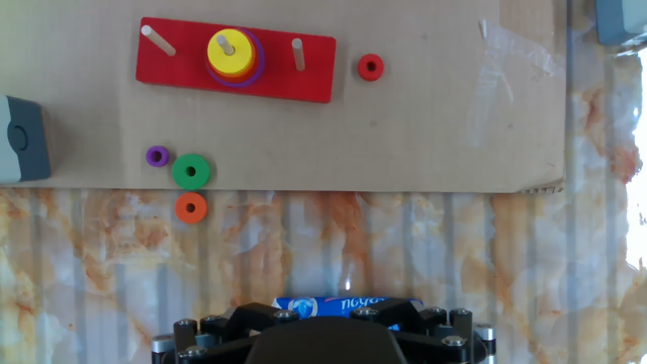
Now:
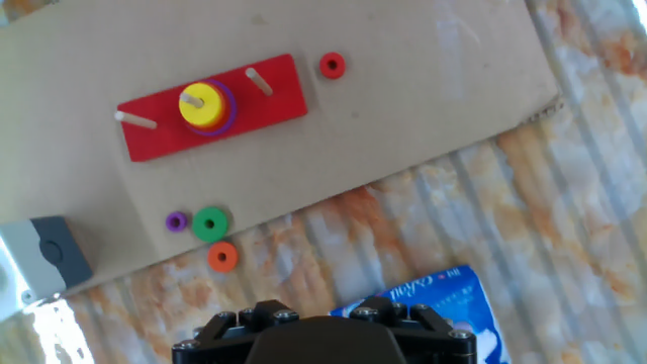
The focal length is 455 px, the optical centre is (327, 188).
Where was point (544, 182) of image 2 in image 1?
[517, 252]
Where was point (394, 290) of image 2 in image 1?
[346, 301]
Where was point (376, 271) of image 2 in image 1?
[335, 276]
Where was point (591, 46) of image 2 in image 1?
[606, 147]
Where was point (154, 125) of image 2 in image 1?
[172, 52]
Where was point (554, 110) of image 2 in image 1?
[552, 191]
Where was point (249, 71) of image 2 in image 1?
[295, 41]
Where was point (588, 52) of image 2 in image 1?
[601, 151]
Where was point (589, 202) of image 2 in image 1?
[549, 285]
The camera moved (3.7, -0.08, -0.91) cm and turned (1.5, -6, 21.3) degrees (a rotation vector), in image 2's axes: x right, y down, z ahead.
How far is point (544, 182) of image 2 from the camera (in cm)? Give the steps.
Same point in image 1: (517, 252)
Lens distortion: small
Corrected for the turn = (517, 252) rotated by (-1.5, 6, -21.3) degrees = (589, 181)
Parallax in x = 589 - 544 = 45 px
Pixels from centre = 589 - 327 = 262 px
Depth = (focal length × move right - pixels from centre × move ahead) / parallax = (455 × 3.7 - 262 × (-0.91)) / 45 = (1683.5 - (-238.42)) / 45 = 1921.92 / 45 = 42.7 cm
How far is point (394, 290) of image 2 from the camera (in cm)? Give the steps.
Same point in image 1: (346, 301)
Lens distortion: small
Corrected for the turn = (346, 301) rotated by (-1.5, 6, -21.3) degrees = (436, 291)
Parallax in x = 436 - 394 = 42 px
Pixels from centre = 436 - 327 = 109 px
Depth = (focal length × move right - pixels from centre × move ahead) / parallax = (455 × 3.7 - 109 × (-0.91)) / 42 = (1683.5 - (-99.19)) / 42 = 1782.69 / 42 = 42.4 cm
